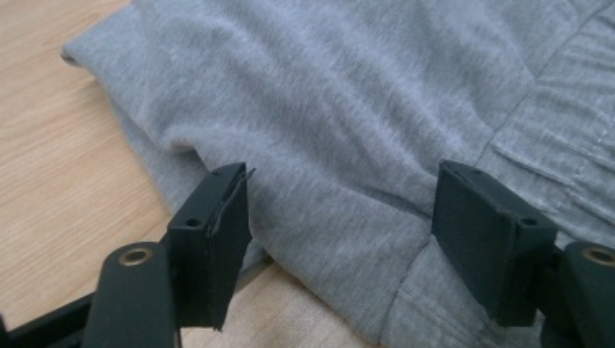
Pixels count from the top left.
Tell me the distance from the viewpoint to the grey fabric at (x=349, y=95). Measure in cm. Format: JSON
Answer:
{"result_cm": 11.9}
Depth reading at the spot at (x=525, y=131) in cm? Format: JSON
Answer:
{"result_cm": 10.9}
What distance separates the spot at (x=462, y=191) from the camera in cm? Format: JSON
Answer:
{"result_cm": 8.6}
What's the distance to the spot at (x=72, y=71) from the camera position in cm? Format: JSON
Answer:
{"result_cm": 18.7}
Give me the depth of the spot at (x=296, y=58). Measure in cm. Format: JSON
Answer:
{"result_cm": 12.7}
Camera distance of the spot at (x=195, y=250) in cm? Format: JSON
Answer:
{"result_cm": 6.9}
